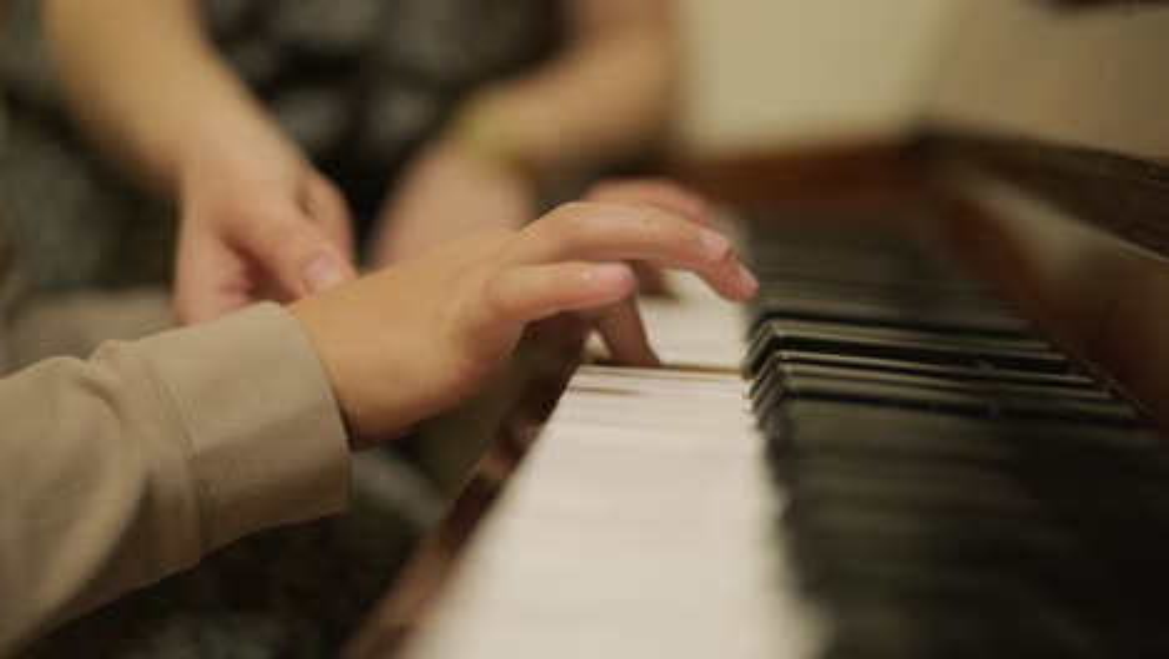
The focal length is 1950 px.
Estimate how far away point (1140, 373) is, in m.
0.521
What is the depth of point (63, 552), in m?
0.456
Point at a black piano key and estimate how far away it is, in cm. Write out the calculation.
Position in the image: (940, 400)
Edges: (770, 390), (1140, 420)
Apparent size = √((1140 − 770)² + (420 − 390)²) = 371 px
Real size ≈ 9.4 cm
Distance from the camera = focal length × real size / apparent size = 1950 × 9.4 / 371 = 49.4 cm
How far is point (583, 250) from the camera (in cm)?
50.8
